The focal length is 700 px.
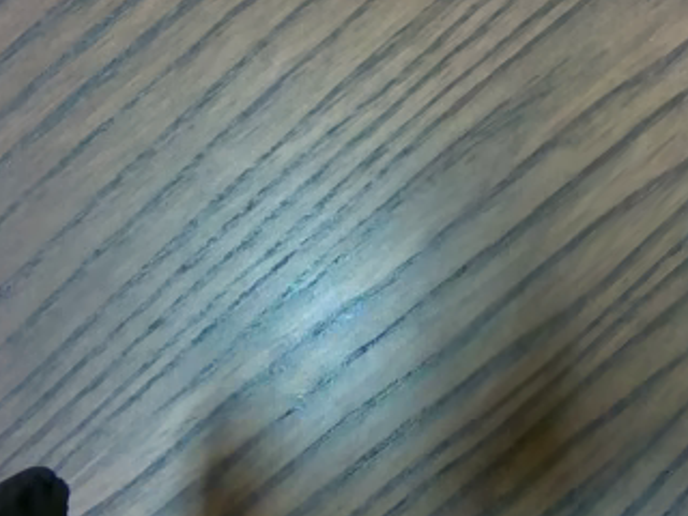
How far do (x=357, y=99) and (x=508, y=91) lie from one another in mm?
34

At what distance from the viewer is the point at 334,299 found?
0.505ft

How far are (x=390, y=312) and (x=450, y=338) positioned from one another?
0.56 inches

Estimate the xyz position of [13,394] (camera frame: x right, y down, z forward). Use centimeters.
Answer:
(-7.0, 2.9, 16.0)

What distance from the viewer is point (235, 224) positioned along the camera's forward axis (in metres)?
0.159

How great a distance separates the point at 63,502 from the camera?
0.099 metres

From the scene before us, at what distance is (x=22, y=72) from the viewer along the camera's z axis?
17.0 cm

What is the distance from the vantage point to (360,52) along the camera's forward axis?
0.161m

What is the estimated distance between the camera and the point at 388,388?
150mm

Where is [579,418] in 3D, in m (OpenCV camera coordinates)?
(0.050, 0.034, 0.144)

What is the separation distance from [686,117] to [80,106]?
0.138m

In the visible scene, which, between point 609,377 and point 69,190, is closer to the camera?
point 609,377

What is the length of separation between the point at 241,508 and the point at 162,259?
0.056 metres

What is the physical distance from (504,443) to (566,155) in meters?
0.065

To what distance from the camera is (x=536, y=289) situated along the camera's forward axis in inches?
5.85

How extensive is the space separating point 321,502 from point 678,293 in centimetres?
8.9

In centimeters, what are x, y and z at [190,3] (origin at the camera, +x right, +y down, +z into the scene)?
(-3.5, -6.0, 16.8)

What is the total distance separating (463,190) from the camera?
0.154 meters

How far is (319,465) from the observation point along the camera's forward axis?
5.89 inches
